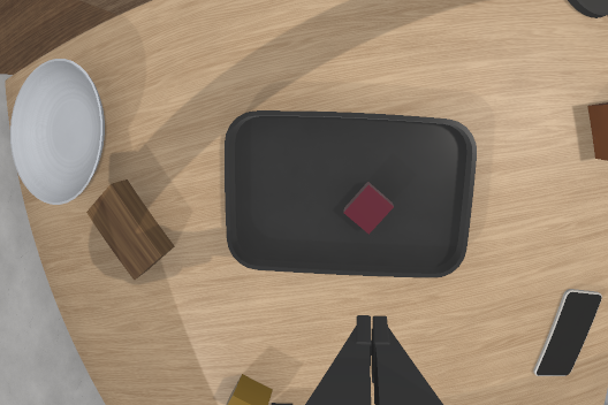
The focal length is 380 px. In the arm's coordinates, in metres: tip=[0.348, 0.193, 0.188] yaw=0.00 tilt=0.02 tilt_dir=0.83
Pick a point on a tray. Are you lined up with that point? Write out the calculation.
Tray: pixel (323, 175)
Going straight down, the gripper lands at: (363, 212)
Error right in the image ~ -0.046 m
Error up in the image ~ 0.035 m
Image right, in the arm's axes = (cos(yaw), sin(yaw)) = (cos(0.00), sin(0.00)) = (1.000, 0.000)
Image up, in the arm's axes = (-sin(yaw), cos(yaw)) = (0.000, 1.000)
Move = error right * image right + error up * image up = -0.046 * (1.000, 0.000) + 0.035 * (0.000, 1.000) = (-0.046, 0.035) m
Goal = tip + move = (0.348, 0.193) + (-0.046, 0.035) = (0.302, 0.228) m
Distance to move = sqrt((-0.046)**2 + 0.035**2) = 0.058 m
Lined up (within 0.02 m)? 0.058 >= 0.02, so no
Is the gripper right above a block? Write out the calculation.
Block: pixel (369, 207)
Going straight down, the gripper lands at: (363, 212)
Error right in the image ~ 0.006 m
Error up in the image ~ 0.005 m
Image right, in the arm's axes = (cos(yaw), sin(yaw)) = (cos(0.00), sin(0.00)) = (1.000, 0.000)
Image up, in the arm's axes = (-sin(yaw), cos(yaw)) = (0.000, 1.000)
Move = error right * image right + error up * image up = 0.006 * (1.000, 0.000) + 0.005 * (0.000, 1.000) = (0.006, 0.005) m
Goal = tip + move = (0.348, 0.193) + (0.006, 0.005) = (0.354, 0.198) m
Distance to move = sqrt(0.006**2 + 0.005**2) = 0.008 m
Lined up (within 0.02 m)? 0.008 < 0.02, so yes
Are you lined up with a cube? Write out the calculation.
Cube: pixel (248, 402)
Going straight down, the gripper lands at: (363, 212)
Error right in the image ~ -0.146 m
Error up in the image ~ -0.258 m
Image right, in the arm's axes = (cos(yaw), sin(yaw)) = (cos(0.00), sin(0.00)) = (1.000, 0.000)
Image up, in the arm's axes = (-sin(yaw), cos(yaw)) = (0.000, 1.000)
Move = error right * image right + error up * image up = -0.146 * (1.000, 0.000) + (-0.258) * (0.000, 1.000) = (-0.146, -0.258) m
Goal = tip + move = (0.348, 0.193) + (-0.146, -0.258) = (0.202, -0.065) m
Distance to move = sqrt((-0.146)**2 + (-0.258)**2) = 0.296 m
Lined up (within 0.02 m)? 0.296 >= 0.02, so no
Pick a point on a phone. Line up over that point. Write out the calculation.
Phone: pixel (568, 333)
Going straight down, the gripper lands at: (363, 212)
Error right in the image ~ 0.301 m
Error up in the image ~ -0.174 m
Image right, in the arm's axes = (cos(yaw), sin(yaw)) = (cos(0.00), sin(0.00)) = (1.000, 0.000)
Image up, in the arm's axes = (-sin(yaw), cos(yaw)) = (0.000, 1.000)
Move = error right * image right + error up * image up = 0.301 * (1.000, 0.000) + (-0.174) * (0.000, 1.000) = (0.301, -0.174) m
Goal = tip + move = (0.348, 0.193) + (0.301, -0.174) = (0.649, 0.019) m
Distance to move = sqrt(0.301**2 + (-0.174)**2) = 0.348 m
Already lined up (within 0.02 m)? 0.348 >= 0.02, so no
